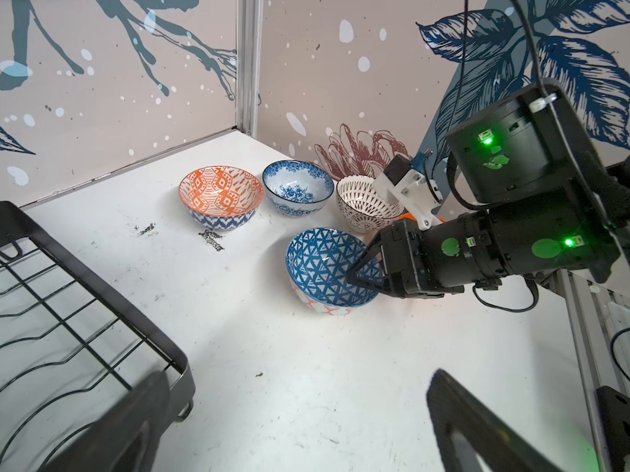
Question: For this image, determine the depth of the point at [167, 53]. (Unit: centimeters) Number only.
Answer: 46.0

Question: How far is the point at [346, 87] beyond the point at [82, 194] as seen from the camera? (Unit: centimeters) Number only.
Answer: 14.8

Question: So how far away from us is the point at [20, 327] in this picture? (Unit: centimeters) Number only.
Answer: 24.2

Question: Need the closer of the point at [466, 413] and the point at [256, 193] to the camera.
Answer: point at [466, 413]

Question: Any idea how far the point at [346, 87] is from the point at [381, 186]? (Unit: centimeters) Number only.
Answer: 31.3

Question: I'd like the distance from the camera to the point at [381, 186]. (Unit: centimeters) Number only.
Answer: 31.3

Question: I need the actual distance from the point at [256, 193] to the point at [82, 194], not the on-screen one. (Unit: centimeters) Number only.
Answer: 26.9

